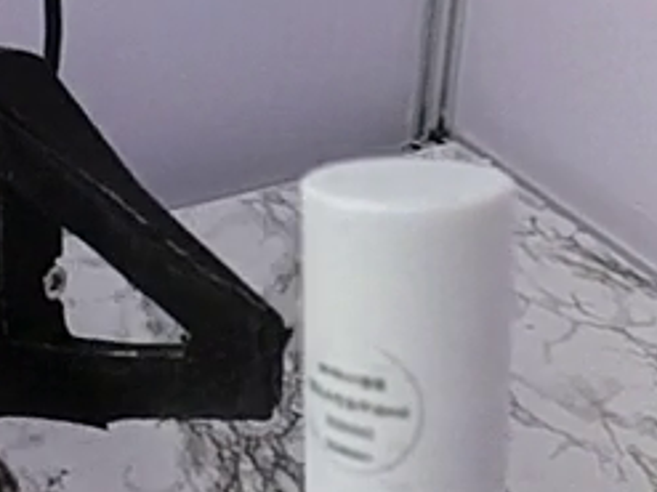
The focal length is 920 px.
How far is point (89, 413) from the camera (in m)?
0.14
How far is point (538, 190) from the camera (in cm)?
87.7
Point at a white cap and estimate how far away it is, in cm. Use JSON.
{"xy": [402, 238], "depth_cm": 5.9}
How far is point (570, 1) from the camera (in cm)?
81.3
